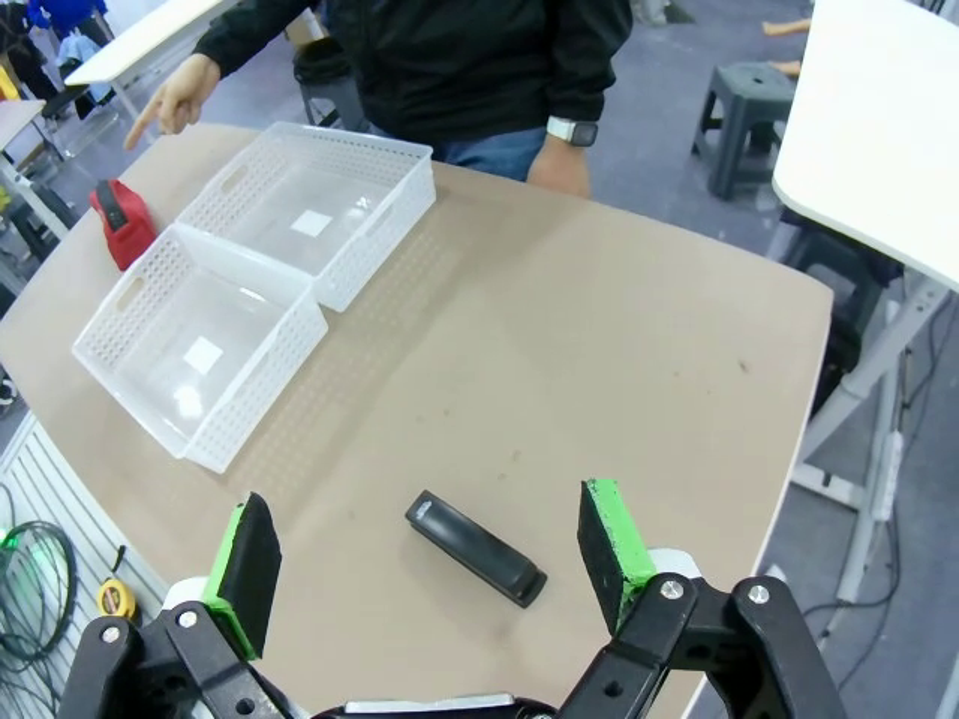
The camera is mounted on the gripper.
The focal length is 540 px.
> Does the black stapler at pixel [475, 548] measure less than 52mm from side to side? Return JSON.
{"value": true}
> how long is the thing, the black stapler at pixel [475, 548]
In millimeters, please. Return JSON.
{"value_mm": 121}
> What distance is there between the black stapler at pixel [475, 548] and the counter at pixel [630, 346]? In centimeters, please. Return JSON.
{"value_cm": 23.6}
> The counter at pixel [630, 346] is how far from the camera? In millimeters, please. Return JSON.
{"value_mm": 494}
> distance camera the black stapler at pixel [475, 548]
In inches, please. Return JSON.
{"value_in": 15.2}
